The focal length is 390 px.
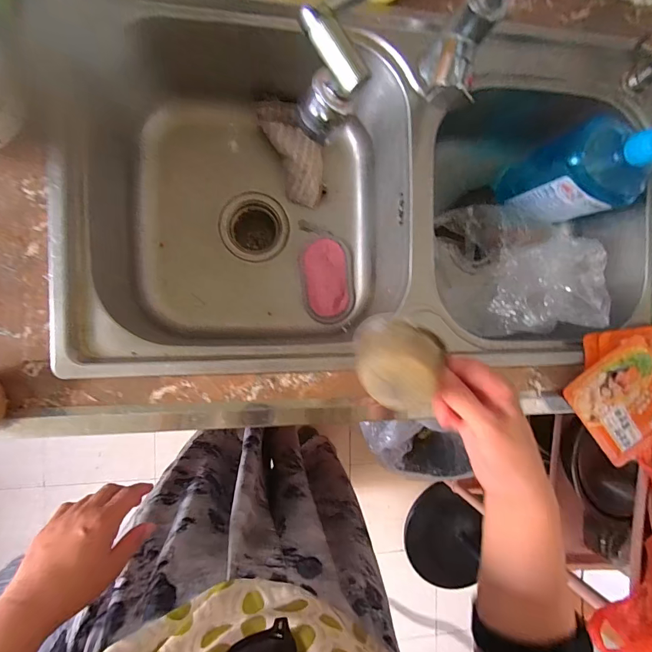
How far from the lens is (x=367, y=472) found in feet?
4.30

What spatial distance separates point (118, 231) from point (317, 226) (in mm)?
292

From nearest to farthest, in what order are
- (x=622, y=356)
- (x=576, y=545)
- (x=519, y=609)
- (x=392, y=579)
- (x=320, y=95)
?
(x=519, y=609) → (x=320, y=95) → (x=622, y=356) → (x=576, y=545) → (x=392, y=579)

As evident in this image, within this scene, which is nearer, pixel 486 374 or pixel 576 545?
pixel 486 374

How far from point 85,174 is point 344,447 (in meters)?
1.05

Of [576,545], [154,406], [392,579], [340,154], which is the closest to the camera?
[154,406]

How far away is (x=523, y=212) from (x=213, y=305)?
507mm

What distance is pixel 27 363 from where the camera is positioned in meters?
0.40

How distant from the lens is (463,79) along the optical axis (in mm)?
414

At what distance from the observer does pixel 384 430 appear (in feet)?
1.99

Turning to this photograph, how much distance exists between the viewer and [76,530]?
0.33 m

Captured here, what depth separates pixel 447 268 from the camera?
2.082 feet

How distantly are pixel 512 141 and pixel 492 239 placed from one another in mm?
160

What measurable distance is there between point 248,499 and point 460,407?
0.30 m

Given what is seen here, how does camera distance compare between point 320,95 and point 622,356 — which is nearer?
point 320,95

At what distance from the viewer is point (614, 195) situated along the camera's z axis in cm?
49.5

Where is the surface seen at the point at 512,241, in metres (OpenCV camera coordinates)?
(0.300, -0.136, 0.627)

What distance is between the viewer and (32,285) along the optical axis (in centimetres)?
39.4

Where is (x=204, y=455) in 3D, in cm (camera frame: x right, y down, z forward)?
(-22.0, 23.5, 69.0)

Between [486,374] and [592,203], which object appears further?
[592,203]

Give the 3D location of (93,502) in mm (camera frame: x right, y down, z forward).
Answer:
(-224, 170, 365)

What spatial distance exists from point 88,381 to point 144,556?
19.6 cm

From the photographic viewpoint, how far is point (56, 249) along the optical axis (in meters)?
0.39
